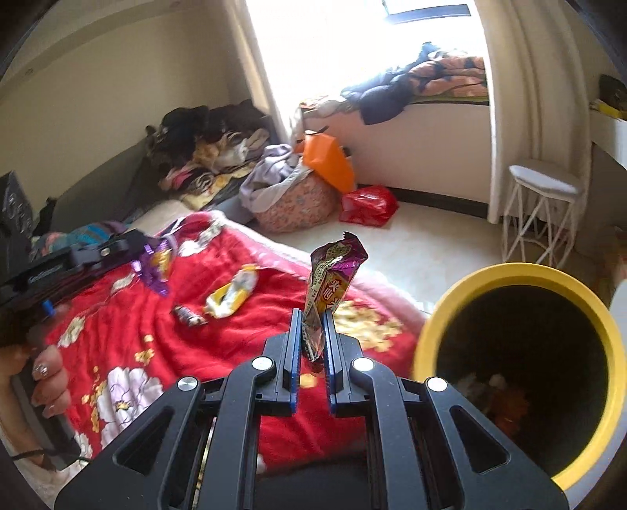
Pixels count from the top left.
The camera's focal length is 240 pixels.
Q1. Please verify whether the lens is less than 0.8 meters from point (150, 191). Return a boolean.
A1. False

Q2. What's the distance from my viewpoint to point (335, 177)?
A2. 1.44 meters

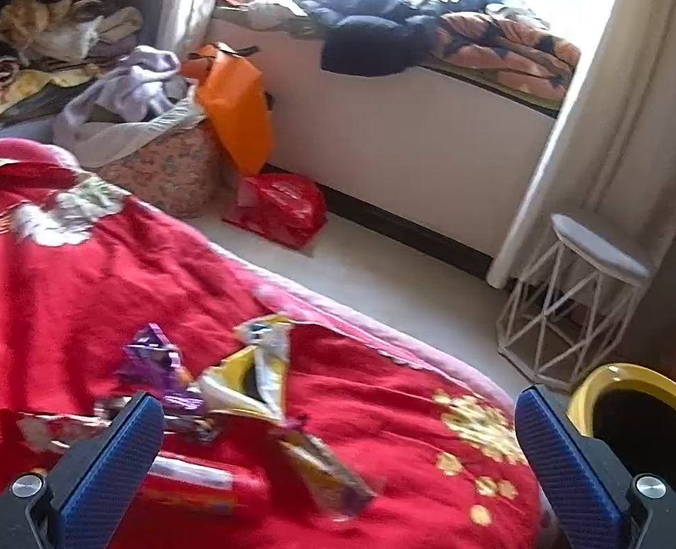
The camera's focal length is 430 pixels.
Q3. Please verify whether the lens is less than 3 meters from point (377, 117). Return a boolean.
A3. True

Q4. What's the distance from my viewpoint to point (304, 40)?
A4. 1.42 meters

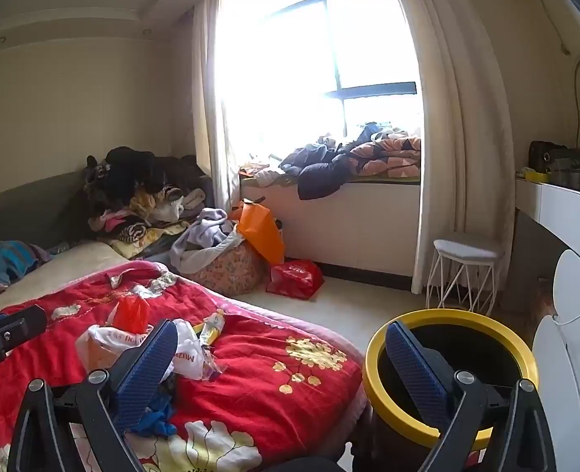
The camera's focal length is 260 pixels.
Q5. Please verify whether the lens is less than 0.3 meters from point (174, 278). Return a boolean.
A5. False

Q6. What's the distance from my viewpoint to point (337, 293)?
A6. 1.54 meters

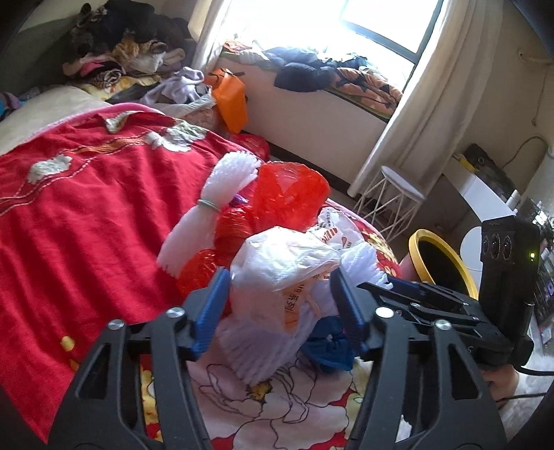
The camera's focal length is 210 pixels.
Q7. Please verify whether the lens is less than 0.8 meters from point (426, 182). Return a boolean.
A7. False

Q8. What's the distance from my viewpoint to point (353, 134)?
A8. 1.33 meters

